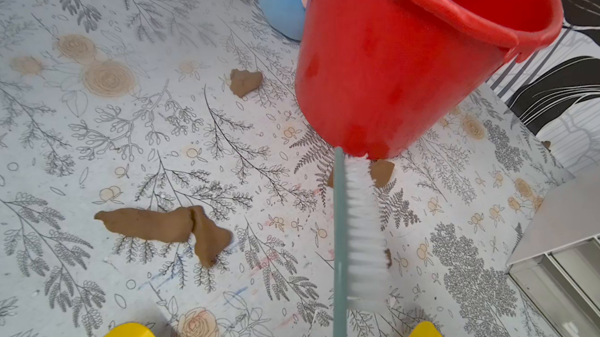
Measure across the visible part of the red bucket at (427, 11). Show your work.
Real size ≈ 19.2 cm
Opposite edges: (301, 45), (546, 45)
Apparent size = 546 - 301 = 245 px
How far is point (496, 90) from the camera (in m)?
0.534
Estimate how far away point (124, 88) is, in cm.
26.9
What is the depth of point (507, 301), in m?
0.330
